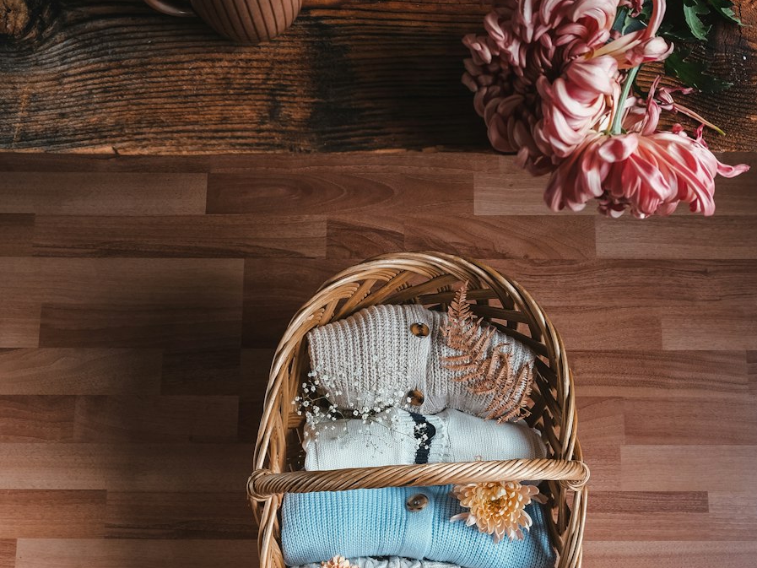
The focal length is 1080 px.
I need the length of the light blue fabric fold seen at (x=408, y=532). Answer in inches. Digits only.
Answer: 9.4
